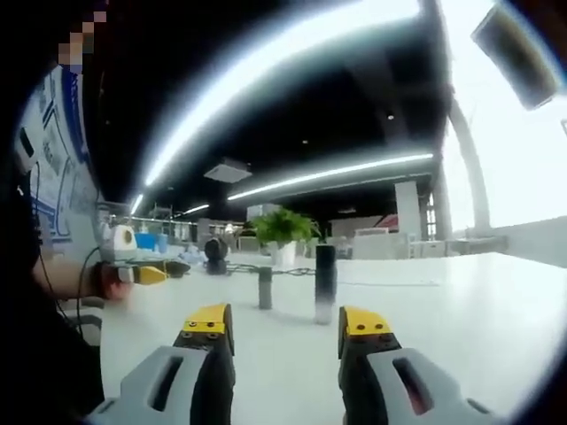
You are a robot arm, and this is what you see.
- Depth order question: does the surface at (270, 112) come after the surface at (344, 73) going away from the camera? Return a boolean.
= true
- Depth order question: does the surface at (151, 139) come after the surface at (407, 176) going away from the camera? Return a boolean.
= false
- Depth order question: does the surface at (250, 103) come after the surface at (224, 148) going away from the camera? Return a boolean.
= false
